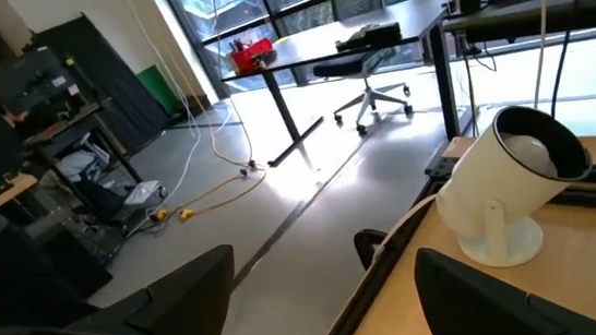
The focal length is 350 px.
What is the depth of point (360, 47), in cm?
180.9
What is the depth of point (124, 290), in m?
2.359
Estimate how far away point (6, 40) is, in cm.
382.5
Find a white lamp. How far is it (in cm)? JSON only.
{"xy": [525, 158], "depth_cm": 38.5}
